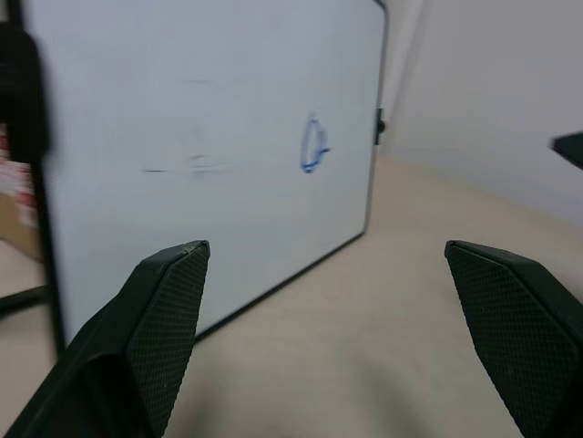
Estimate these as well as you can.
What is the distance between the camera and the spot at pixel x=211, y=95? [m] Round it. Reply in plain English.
The spot at pixel x=211, y=95 lies at roughly 0.15 m from the camera.

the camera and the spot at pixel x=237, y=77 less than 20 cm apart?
Yes

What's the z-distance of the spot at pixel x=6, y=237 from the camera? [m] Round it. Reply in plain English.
The estimated depth of the spot at pixel x=6, y=237 from the camera is 0.23 m.

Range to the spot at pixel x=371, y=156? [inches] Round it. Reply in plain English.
The estimated depth of the spot at pixel x=371, y=156 from the camera is 12 in.

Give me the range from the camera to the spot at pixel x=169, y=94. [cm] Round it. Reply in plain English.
The spot at pixel x=169, y=94 is at a depth of 13 cm.

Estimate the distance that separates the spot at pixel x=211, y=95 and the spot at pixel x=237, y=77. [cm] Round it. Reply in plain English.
The spot at pixel x=237, y=77 lies at a distance from the spot at pixel x=211, y=95 of about 2 cm.

